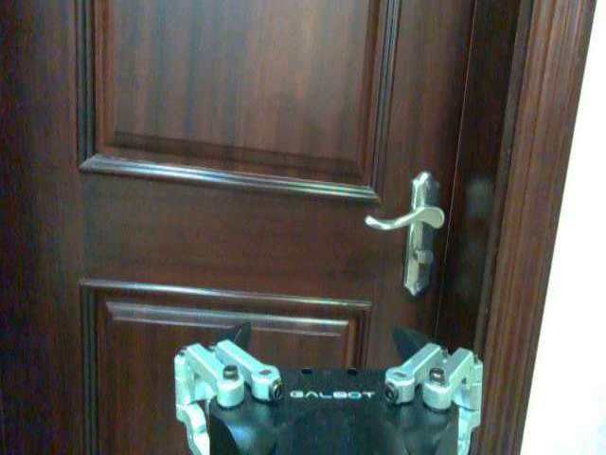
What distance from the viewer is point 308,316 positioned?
0.497 meters

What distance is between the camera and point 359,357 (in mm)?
514

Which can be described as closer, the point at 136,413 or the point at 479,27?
the point at 479,27

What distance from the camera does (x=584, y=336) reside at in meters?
0.435

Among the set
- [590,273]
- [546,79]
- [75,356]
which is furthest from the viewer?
[75,356]

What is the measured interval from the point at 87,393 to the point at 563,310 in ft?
2.346

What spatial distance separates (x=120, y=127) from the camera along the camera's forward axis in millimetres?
437

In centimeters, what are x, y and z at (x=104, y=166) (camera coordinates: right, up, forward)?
(-28.9, 7.0, 43.9)

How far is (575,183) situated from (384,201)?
0.798ft

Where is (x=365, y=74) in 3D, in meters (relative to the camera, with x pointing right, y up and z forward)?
(0.085, 0.173, 0.453)

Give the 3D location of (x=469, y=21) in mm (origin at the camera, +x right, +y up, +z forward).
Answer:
(240, 233, 454)

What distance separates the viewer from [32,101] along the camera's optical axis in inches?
16.58

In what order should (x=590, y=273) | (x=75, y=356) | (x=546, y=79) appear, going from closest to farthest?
(x=546, y=79), (x=590, y=273), (x=75, y=356)

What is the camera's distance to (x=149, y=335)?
48.0cm

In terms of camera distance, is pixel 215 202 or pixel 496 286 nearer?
pixel 496 286

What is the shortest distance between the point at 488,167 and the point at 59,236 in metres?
0.607

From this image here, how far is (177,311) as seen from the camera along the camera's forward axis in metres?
0.478

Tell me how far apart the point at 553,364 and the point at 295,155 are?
0.434 metres

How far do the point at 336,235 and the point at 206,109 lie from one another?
9.31 inches

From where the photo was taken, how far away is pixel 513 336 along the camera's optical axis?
39.9cm

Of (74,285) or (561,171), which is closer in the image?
(561,171)

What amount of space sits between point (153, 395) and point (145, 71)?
37.1cm

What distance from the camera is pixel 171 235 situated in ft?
1.515
